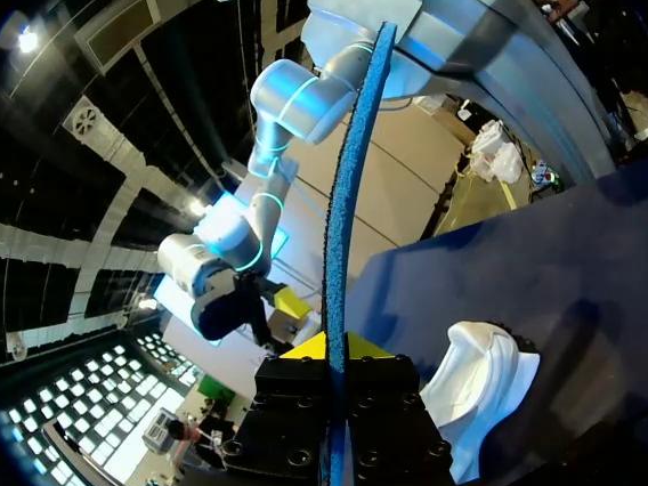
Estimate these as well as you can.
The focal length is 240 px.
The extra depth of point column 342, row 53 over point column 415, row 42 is 0.09m.
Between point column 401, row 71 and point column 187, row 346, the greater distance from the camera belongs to point column 187, row 346.
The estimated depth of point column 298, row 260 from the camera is 2.22m.
